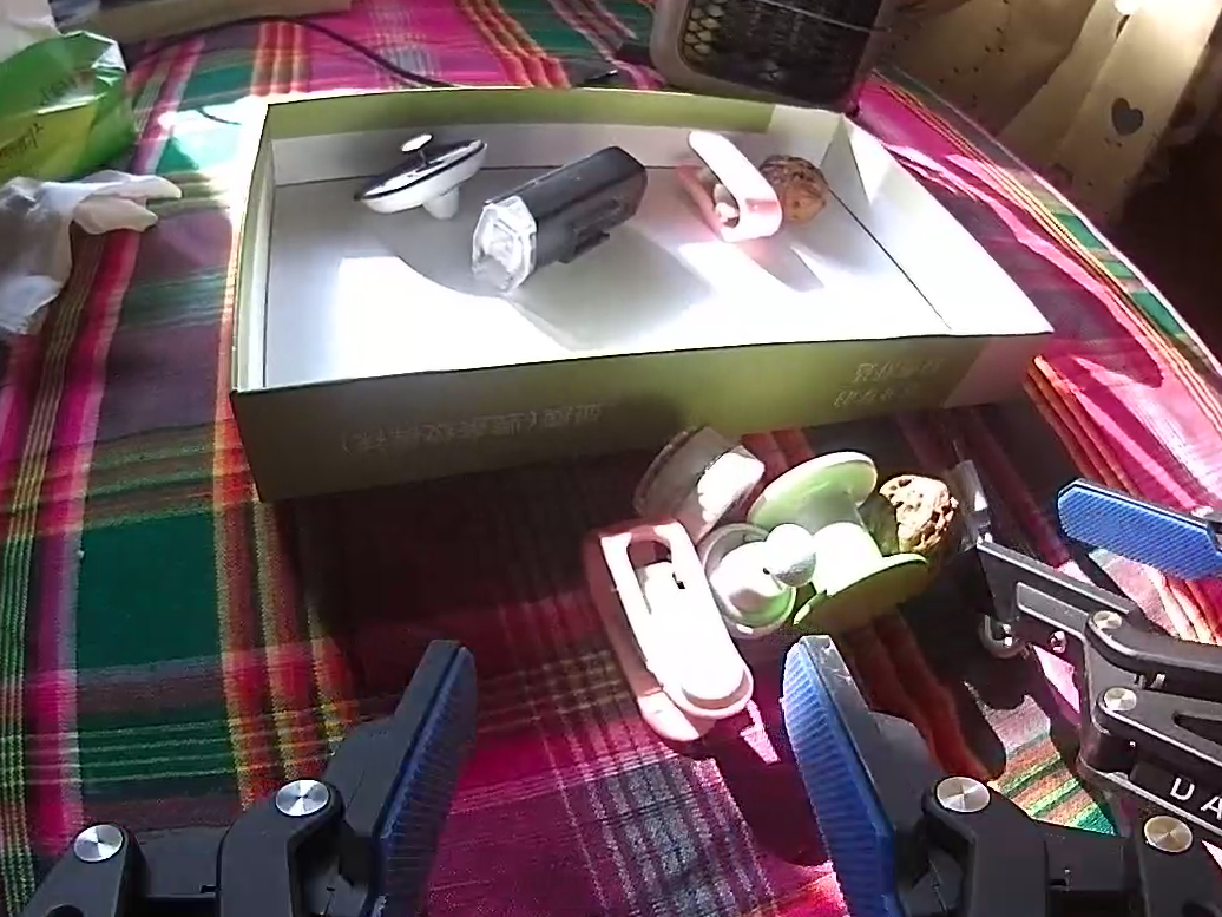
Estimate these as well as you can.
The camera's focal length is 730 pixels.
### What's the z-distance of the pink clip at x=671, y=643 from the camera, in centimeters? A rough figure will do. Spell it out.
fourteen centimetres

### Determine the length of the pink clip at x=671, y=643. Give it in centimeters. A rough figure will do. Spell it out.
four centimetres

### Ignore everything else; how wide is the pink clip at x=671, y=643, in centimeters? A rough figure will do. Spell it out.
two centimetres

